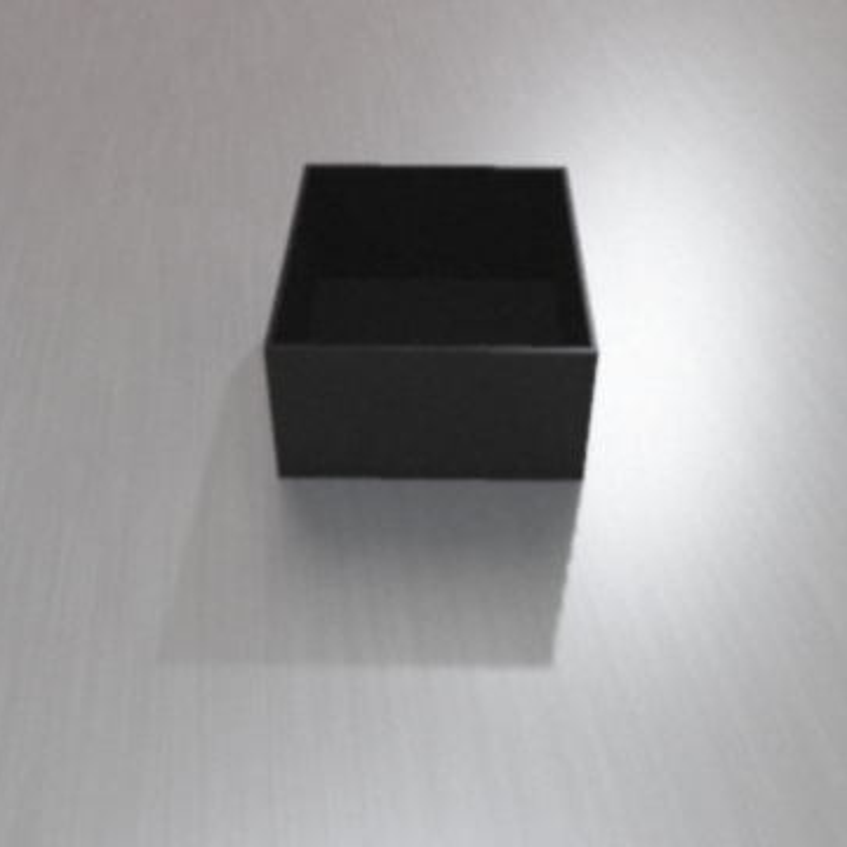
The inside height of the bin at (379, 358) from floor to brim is 4.2 centimetres.
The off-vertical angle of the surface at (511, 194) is 0 deg.
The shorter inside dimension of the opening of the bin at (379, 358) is 8.1 centimetres.
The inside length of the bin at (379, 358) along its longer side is 10.0 centimetres.
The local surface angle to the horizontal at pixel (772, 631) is 0 deg.
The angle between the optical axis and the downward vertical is 51 deg.
